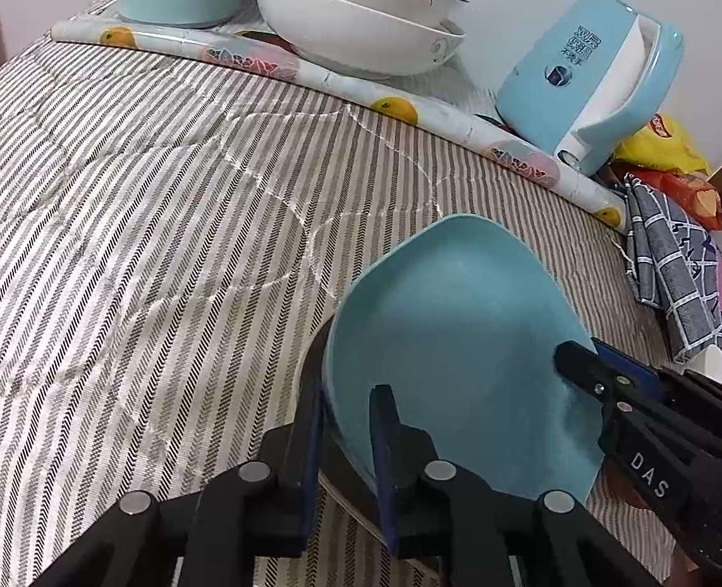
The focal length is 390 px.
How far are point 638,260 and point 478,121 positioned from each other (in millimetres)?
209

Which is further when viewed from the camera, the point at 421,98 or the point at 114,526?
the point at 421,98

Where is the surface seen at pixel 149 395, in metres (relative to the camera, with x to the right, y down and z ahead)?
(-0.086, 0.042, 0.139)

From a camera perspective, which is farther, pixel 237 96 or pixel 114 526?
pixel 237 96

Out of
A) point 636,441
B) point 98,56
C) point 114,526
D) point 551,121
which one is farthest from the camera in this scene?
point 551,121

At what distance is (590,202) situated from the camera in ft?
1.077

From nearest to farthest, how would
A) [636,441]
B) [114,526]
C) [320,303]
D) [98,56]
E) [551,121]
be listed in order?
[114,526]
[636,441]
[320,303]
[98,56]
[551,121]

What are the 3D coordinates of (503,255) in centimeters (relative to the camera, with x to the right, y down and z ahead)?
(6.7, -1.8, 17.4)

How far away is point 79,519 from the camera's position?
102 mm

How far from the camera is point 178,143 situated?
208 mm

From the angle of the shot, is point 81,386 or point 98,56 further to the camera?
point 98,56

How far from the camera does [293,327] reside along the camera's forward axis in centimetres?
17.9

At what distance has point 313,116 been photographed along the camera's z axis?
262 millimetres

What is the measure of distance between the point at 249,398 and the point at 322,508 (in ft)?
0.183

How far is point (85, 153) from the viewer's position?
0.181 meters

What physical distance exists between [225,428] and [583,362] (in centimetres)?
16.1

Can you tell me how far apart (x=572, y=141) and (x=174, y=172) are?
0.346 metres

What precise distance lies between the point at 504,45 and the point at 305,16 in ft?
0.955

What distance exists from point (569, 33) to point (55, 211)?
0.440m

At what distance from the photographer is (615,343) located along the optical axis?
0.267m

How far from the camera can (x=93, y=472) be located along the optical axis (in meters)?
0.114

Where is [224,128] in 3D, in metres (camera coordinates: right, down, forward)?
(-0.089, -0.109, 0.229)

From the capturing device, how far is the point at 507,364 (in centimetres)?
16.4
